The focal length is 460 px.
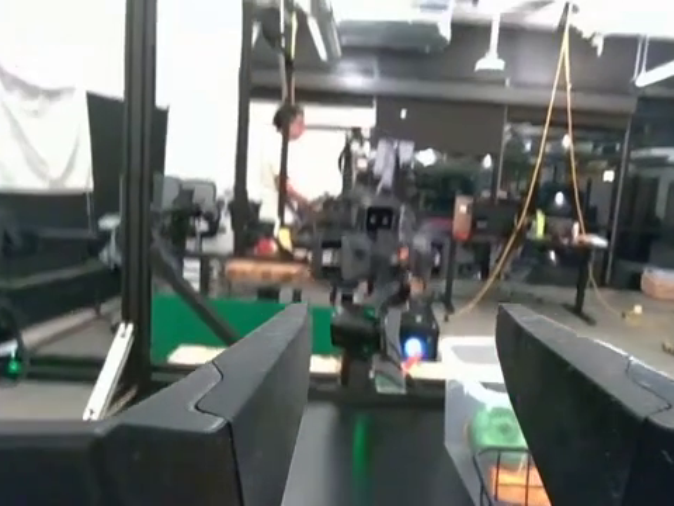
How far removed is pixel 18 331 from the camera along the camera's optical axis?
0.804 m

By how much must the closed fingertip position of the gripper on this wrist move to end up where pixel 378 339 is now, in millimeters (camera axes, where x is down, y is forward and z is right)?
(121, 630, 49)

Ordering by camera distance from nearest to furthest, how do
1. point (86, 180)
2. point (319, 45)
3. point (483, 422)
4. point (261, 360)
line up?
1. point (261, 360)
2. point (483, 422)
3. point (86, 180)
4. point (319, 45)

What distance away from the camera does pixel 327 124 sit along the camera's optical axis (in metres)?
4.031

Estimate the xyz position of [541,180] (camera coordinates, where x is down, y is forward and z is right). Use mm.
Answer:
(-664, 4068, 1877)

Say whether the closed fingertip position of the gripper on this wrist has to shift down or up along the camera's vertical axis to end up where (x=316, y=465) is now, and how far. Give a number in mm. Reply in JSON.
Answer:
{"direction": "down", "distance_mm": 252}

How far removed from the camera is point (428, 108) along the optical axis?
12.940 ft

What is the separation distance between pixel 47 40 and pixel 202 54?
845 millimetres

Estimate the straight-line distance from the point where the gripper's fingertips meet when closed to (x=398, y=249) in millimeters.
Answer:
501

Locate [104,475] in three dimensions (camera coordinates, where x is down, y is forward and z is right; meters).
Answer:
(0.018, 0.038, -0.018)

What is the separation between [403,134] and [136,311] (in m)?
3.548

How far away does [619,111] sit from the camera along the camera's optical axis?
3916mm

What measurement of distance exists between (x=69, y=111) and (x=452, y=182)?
9.442 ft

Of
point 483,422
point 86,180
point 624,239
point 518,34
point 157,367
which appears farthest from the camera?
point 624,239

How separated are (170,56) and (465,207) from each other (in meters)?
2.327

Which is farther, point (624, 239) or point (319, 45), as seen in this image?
point (624, 239)

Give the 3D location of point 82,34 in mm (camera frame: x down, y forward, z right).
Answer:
(-1274, 2773, -1480)

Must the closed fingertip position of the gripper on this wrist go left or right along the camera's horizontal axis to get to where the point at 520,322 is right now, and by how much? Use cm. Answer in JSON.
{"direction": "right", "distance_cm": 1.8}

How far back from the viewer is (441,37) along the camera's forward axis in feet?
11.162

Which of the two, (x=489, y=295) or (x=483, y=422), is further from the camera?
(x=489, y=295)

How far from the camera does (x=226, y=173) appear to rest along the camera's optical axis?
318.9cm

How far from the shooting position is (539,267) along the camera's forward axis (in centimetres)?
409.0

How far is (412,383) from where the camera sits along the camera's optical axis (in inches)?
31.12

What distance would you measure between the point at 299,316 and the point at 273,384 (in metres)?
0.023

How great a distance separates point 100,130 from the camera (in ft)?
9.898

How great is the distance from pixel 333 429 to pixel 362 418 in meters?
0.057

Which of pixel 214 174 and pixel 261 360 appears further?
pixel 214 174
